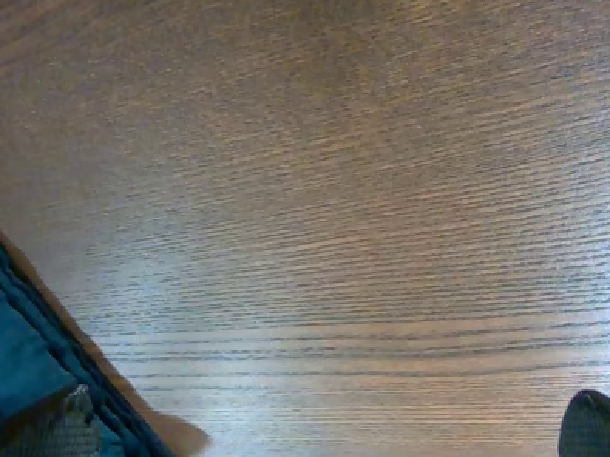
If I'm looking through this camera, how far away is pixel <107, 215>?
approximately 8.8 in
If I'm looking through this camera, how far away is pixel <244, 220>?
approximately 8.0 in
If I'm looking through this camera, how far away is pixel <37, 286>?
approximately 10.3 in
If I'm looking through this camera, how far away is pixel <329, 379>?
approximately 9.0 in
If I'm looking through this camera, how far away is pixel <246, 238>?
approximately 8.1 in
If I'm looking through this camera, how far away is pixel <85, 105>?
approximately 8.0 in
